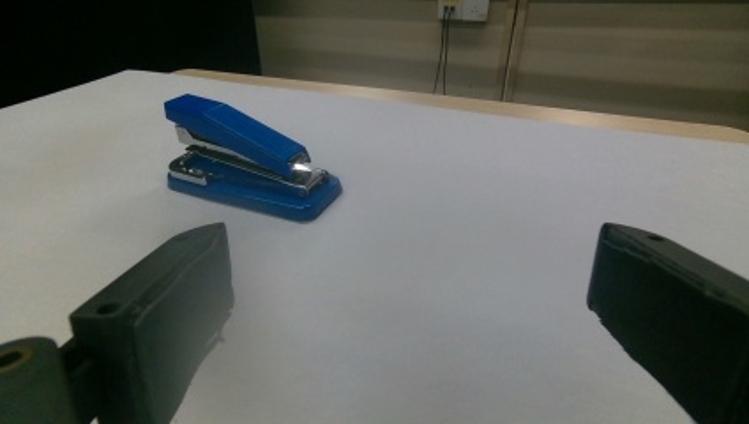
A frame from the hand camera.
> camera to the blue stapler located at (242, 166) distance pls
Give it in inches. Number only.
10.6
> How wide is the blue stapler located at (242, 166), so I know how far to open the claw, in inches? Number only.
2.4
